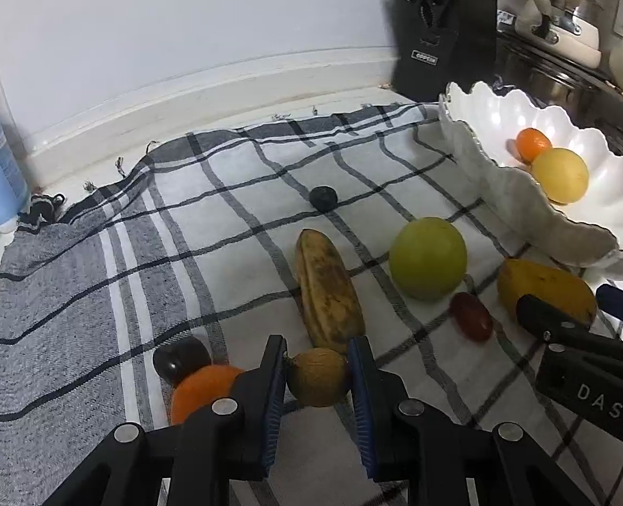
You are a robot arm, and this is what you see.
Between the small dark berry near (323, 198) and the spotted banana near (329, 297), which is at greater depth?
The small dark berry.
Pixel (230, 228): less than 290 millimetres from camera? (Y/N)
Y.
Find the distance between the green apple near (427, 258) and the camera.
~174 millimetres.
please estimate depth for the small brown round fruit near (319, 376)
~102 millimetres.
